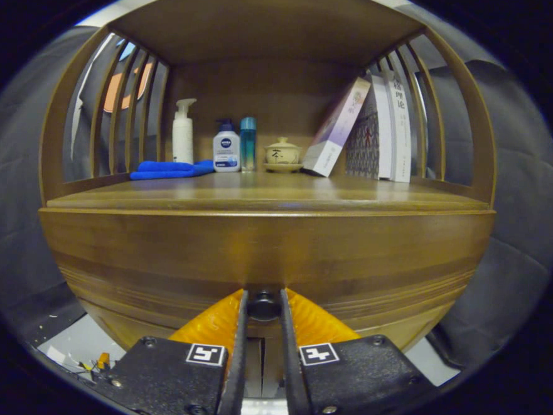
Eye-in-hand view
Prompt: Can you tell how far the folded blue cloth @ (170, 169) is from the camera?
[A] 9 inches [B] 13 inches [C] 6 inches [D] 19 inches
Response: [B]

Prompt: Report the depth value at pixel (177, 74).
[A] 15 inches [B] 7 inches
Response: [A]

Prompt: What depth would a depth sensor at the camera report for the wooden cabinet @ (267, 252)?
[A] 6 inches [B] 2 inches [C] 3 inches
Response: [A]

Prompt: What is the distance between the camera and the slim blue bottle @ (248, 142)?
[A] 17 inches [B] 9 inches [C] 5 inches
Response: [A]

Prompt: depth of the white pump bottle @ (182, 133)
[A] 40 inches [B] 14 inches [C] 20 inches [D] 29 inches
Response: [B]

